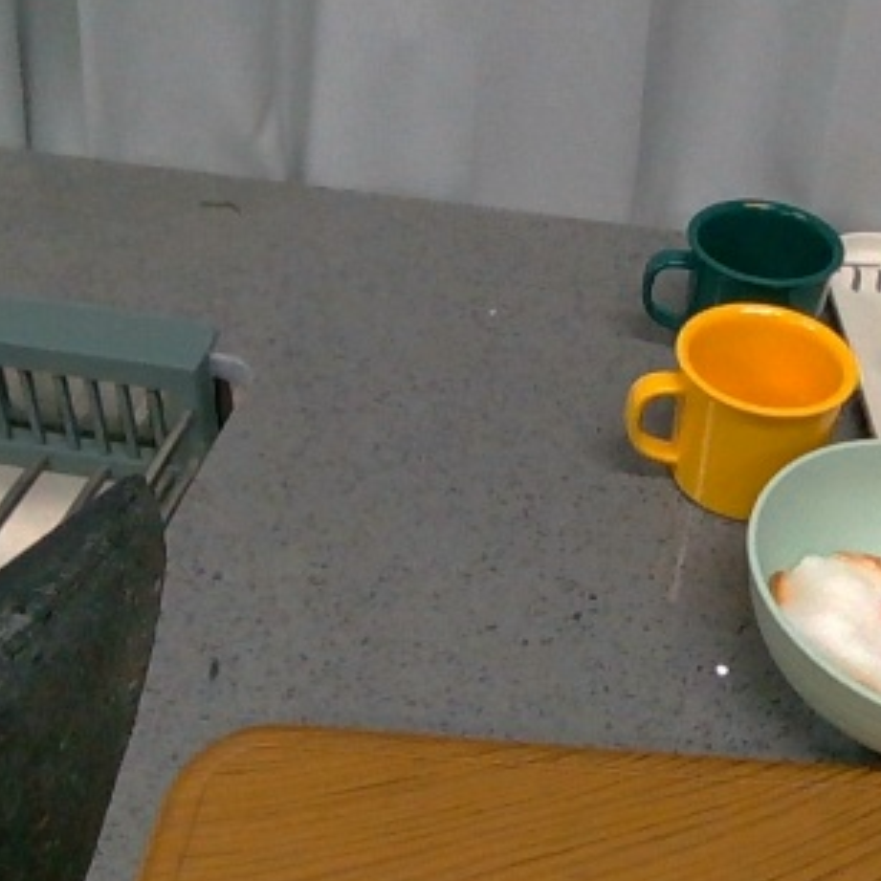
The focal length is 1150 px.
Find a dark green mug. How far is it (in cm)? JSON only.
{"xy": [753, 251], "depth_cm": 58.7}
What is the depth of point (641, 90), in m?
0.653
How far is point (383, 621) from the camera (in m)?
0.439
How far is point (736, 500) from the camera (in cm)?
48.7
